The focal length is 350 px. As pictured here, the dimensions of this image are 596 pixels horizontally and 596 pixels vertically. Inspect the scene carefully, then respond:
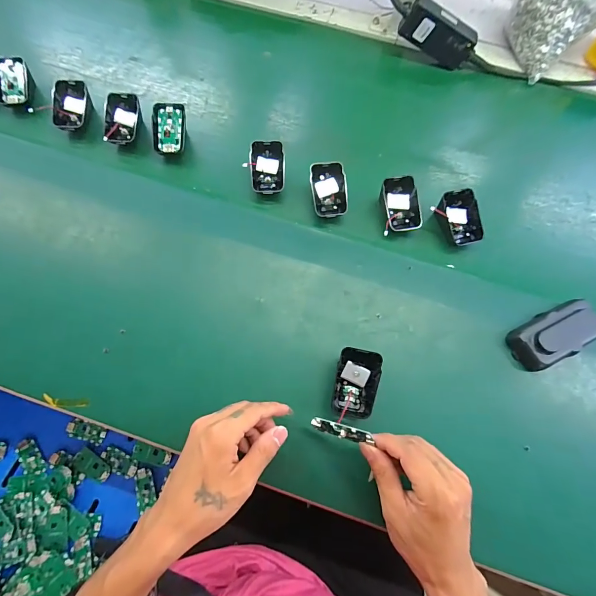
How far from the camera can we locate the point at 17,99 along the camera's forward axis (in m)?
0.483

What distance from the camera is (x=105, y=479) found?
0.544m

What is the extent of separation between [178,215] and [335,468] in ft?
1.152

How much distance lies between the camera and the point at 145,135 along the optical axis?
0.503 meters

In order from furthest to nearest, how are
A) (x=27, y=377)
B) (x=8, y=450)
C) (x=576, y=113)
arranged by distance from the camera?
(x=576, y=113), (x=8, y=450), (x=27, y=377)

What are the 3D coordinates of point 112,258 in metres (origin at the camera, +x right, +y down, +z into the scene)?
(-0.226, -0.049, 0.416)

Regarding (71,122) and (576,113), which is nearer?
(71,122)

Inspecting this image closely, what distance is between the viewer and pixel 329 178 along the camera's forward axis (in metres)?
0.458

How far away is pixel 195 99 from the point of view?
526mm

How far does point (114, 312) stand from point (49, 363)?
0.085 metres

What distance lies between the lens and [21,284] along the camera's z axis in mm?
389

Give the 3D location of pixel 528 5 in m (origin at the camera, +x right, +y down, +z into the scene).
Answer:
(0.356, -0.453, 0.545)

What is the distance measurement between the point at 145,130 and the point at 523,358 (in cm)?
58.0

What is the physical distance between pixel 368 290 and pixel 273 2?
0.568 meters

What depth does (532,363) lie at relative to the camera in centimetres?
39.5

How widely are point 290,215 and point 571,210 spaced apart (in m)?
0.392

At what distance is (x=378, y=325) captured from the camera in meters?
0.415

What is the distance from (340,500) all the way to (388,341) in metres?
0.173

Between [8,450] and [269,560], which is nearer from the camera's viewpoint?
[269,560]

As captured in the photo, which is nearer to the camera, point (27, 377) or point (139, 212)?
point (27, 377)

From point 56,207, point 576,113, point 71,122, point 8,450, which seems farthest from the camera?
point 576,113

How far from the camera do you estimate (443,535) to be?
275 millimetres

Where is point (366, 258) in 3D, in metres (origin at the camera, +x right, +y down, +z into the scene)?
(0.086, -0.050, 0.440)
